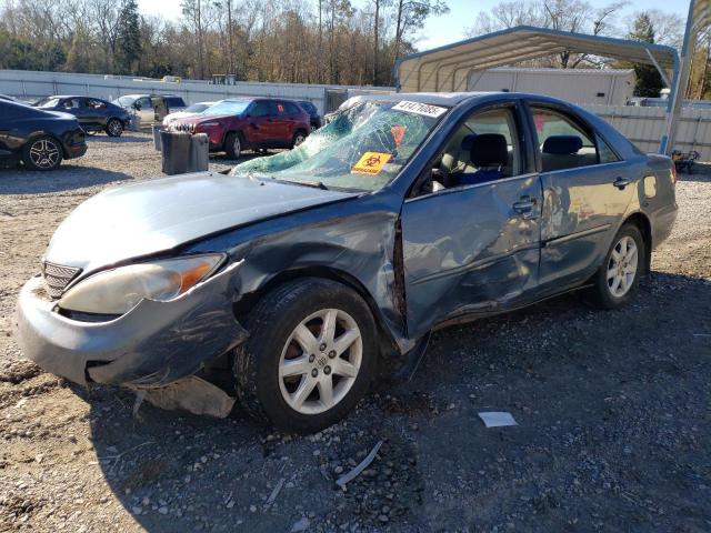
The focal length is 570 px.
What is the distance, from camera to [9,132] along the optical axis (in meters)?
10.7

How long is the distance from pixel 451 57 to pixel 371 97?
1673 cm

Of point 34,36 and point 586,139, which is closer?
point 586,139

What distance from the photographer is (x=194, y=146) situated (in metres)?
9.30

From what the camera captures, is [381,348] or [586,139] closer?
[381,348]

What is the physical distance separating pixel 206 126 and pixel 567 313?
39.0 feet

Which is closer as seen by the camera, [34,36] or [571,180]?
[571,180]

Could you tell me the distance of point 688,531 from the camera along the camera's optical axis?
2277mm

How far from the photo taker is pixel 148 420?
2.90 meters

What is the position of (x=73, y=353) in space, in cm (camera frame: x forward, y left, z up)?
(232, 114, -35)

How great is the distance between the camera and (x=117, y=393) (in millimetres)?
3117

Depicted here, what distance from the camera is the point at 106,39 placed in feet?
224

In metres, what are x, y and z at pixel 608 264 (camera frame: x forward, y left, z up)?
(4.45, -1.97, 0.01)

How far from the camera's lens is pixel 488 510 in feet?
7.77

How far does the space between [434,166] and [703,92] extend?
56259 mm

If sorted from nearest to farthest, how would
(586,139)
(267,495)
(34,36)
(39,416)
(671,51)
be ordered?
(267,495), (39,416), (586,139), (671,51), (34,36)

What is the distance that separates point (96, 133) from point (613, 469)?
72.7 ft

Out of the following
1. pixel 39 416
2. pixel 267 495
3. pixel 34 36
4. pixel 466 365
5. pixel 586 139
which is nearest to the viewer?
pixel 267 495

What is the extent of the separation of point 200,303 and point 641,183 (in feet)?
12.4

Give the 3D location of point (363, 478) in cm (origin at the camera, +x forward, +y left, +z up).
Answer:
(253, -4, -93)

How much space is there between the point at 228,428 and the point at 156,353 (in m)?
0.74

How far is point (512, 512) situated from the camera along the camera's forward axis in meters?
2.37

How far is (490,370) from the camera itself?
3.57 metres
